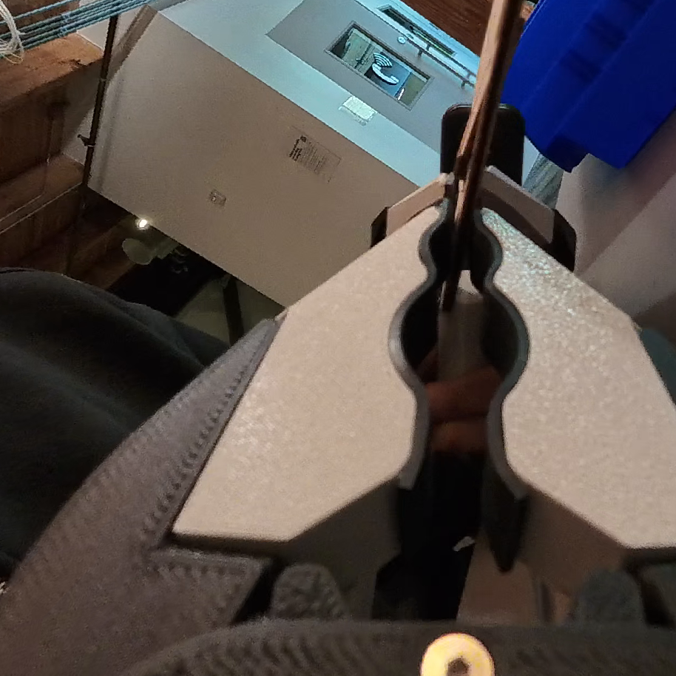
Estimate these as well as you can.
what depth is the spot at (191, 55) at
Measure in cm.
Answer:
439.2 centimeters.
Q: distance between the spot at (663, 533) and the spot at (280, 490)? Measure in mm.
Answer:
43 millimeters.
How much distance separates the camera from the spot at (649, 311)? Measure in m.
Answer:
0.226 meters.
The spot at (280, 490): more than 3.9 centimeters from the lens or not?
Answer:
Yes.
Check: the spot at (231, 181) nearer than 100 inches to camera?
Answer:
No.
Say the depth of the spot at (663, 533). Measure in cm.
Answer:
6.2 centimeters.
